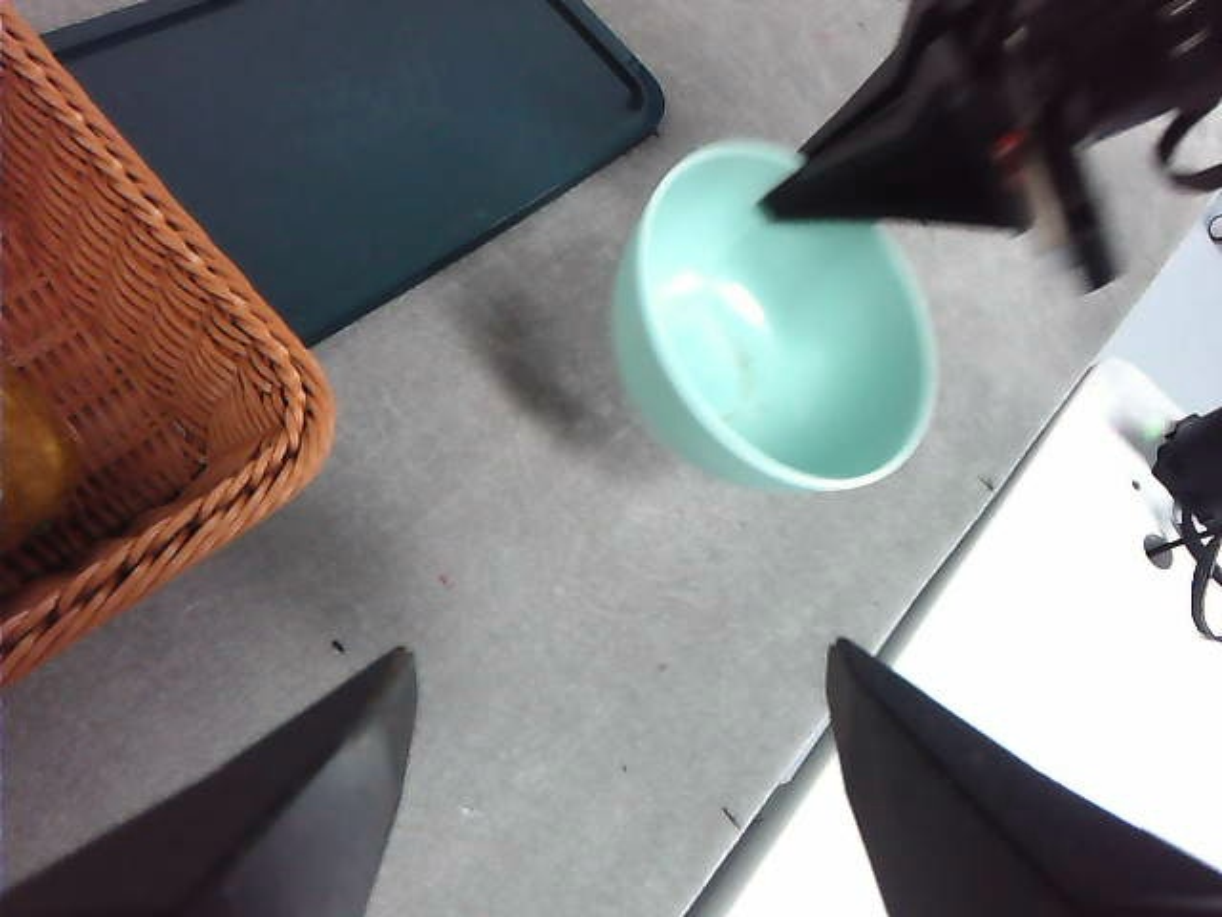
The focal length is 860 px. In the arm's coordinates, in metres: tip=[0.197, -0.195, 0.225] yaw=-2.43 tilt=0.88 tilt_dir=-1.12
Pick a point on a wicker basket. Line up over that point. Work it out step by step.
Wicker basket: pixel (193, 400)
Where the gripper would land: (450, 814)
Gap right in the picture ~ -0.101 m
Gap up in the picture ~ 0.124 m
Picture right, in the arm's axes = (cos(yaw), sin(yaw)) = (cos(-2.43), sin(-2.43)) = (-0.757, -0.653)
Picture up, in the arm's axes = (-sin(yaw), cos(yaw)) = (0.653, -0.757)
Move = gap right * picture right + gap up * picture up = -0.101 * (-0.757, -0.653) + 0.124 * (0.653, -0.757) = (0.157, -0.028) m
Goal = tip + move = (0.197, -0.195) + (0.157, -0.028) = (0.354, -0.223) m
Distance to move = sqrt(0.157**2 + (-0.028)**2) = 0.159 m
Lined up already (within 0.02 m)? 0.159 >= 0.02, so no
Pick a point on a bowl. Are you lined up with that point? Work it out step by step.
Bowl: pixel (778, 354)
Where the gripper would land: (450, 814)
Gap right in the picture ~ 0.112 m
Gap up in the picture ~ 0.174 m
Picture right, in the arm's axes = (cos(yaw), sin(yaw)) = (cos(-2.43), sin(-2.43)) = (-0.757, -0.653)
Picture up, in the arm's axes = (-sin(yaw), cos(yaw)) = (0.653, -0.757)
Move = gap right * picture right + gap up * picture up = 0.112 * (-0.757, -0.653) + 0.174 * (0.653, -0.757) = (0.029, -0.205) m
Goal = tip + move = (0.197, -0.195) + (0.029, -0.205) = (0.226, -0.400) m
Distance to move = sqrt(0.029**2 + (-0.205)**2) = 0.207 m
Lined up (within 0.02 m)? 0.207 >= 0.02, so no
